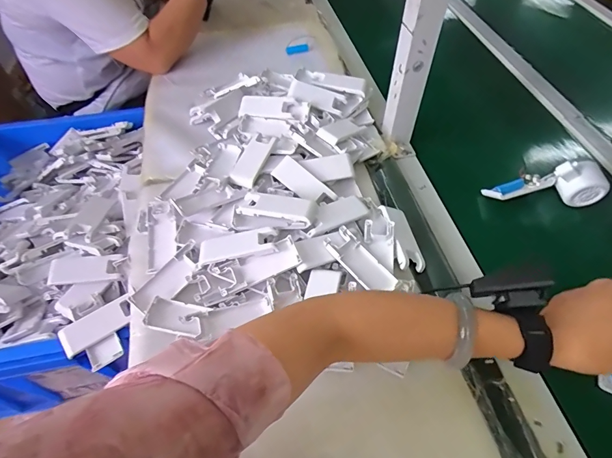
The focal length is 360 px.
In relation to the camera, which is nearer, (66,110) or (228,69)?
(228,69)

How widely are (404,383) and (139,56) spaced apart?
0.774 metres

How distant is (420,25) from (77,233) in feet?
1.875

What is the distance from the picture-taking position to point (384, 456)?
35.7 centimetres

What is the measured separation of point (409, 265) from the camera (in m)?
0.470

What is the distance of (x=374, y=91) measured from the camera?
668 mm

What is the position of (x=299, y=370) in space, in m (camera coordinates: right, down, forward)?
(-0.006, 0.116, 0.296)

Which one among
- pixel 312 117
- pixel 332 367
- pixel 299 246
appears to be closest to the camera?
pixel 332 367

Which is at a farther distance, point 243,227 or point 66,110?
point 66,110

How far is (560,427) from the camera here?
374 mm

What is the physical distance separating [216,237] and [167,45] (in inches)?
18.51

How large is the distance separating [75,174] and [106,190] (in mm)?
162

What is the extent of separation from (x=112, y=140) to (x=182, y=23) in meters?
0.278

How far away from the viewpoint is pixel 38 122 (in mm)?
728

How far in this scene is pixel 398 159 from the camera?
60.8 cm

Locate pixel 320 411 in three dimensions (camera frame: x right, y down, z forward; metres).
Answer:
(0.015, 0.190, 0.377)

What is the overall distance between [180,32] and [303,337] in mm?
692

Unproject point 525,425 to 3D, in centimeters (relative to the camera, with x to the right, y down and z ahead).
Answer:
(22.8, 20.5, 37.6)

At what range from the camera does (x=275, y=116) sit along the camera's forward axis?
0.605 metres

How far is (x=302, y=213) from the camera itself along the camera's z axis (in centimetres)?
47.5

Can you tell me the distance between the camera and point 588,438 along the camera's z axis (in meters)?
0.625

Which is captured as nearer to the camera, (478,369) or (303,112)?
(478,369)

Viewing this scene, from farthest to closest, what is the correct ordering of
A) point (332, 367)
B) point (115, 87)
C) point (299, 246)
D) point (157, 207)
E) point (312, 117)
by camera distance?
point (115, 87) > point (312, 117) > point (157, 207) > point (299, 246) > point (332, 367)
